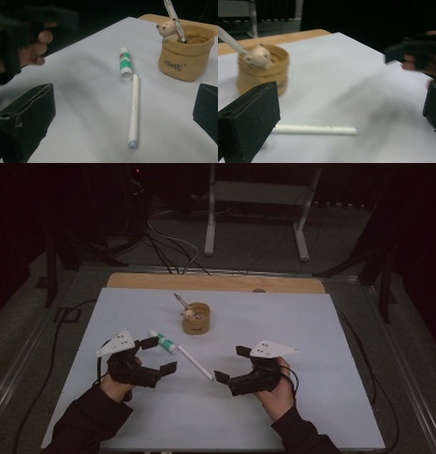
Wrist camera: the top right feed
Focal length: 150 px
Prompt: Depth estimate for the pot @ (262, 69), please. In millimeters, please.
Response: 222 millimeters

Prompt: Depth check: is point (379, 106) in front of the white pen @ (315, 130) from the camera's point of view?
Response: Nope

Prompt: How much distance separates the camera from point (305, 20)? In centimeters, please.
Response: 152.1 centimeters

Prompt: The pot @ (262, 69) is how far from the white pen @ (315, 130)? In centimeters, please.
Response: 12.0 centimeters

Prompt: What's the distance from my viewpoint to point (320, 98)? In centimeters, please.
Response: 30.4 centimeters

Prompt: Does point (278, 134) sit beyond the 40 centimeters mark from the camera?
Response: Nope

